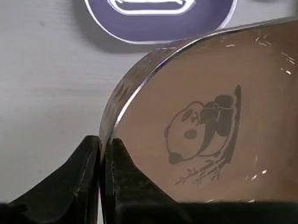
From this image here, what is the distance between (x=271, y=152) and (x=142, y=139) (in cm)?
9.0

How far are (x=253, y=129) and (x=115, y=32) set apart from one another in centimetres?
16.2

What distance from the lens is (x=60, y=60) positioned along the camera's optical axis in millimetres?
308

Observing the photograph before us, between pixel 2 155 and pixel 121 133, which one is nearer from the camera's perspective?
pixel 121 133

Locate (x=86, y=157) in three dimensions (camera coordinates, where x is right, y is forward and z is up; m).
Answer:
(-0.022, 0.114, -0.015)

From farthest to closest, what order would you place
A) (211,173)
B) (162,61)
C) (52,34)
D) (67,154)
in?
(67,154), (52,34), (211,173), (162,61)

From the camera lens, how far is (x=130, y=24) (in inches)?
12.61

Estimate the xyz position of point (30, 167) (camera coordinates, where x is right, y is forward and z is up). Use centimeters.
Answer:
(-11.3, 31.4, -5.3)

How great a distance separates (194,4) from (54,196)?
0.295 metres

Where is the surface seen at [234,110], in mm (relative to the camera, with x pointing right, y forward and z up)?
(45, 183, 1)

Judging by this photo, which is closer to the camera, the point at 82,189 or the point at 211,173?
the point at 82,189

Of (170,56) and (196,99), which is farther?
(196,99)

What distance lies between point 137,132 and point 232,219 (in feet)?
0.410

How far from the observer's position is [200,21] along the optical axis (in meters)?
0.333

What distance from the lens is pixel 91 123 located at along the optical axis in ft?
1.072

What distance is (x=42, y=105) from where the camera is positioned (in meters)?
0.309

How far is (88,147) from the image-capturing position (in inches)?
4.91

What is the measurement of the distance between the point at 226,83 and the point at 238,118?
0.025 meters

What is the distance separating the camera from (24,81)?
0.300m

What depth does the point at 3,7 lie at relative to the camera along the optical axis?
28.4 centimetres

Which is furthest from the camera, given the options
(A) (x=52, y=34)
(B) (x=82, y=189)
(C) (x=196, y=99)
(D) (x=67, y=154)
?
(D) (x=67, y=154)

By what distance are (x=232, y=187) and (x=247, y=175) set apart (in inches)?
0.47

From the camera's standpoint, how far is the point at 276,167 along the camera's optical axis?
0.698ft
